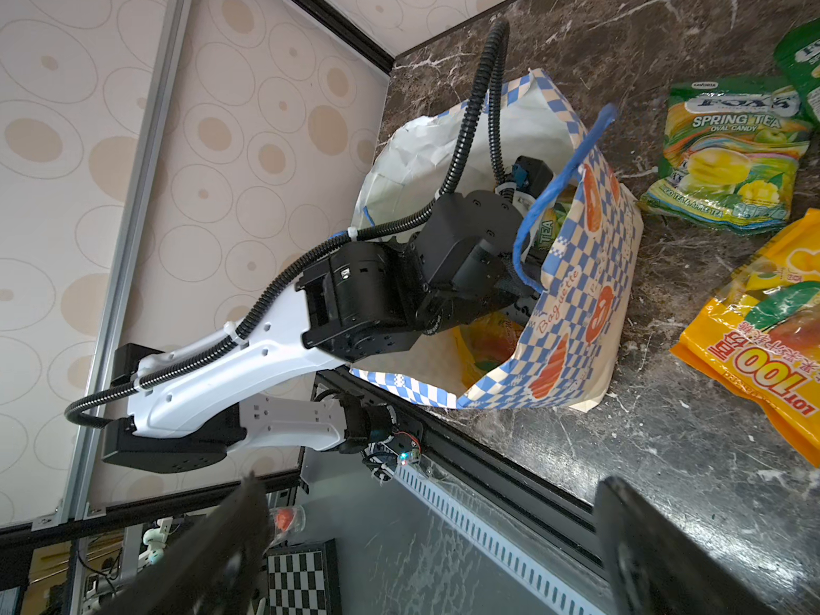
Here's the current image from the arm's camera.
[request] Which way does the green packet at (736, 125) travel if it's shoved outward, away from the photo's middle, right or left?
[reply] right
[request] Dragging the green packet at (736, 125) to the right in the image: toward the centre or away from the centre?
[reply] away from the centre
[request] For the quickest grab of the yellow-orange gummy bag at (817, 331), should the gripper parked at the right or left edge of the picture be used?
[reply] right
